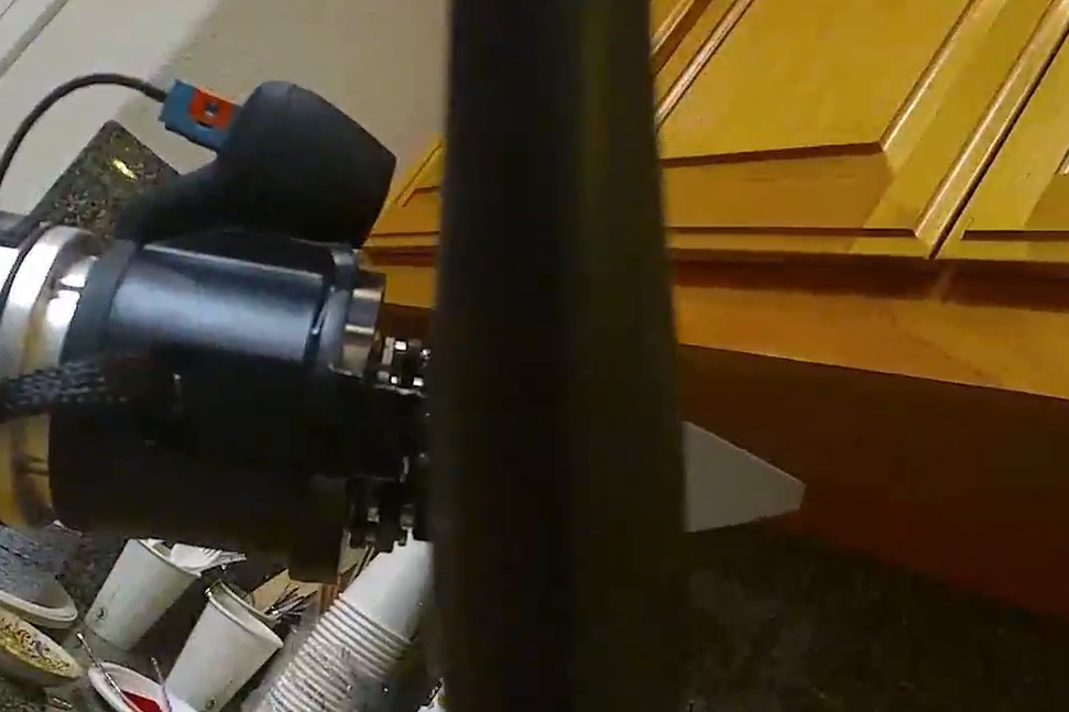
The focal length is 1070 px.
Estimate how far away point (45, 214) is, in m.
1.099
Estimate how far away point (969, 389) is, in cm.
49.4
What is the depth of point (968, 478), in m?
0.582
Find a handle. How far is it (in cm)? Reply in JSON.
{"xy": [547, 118], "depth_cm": 8.1}
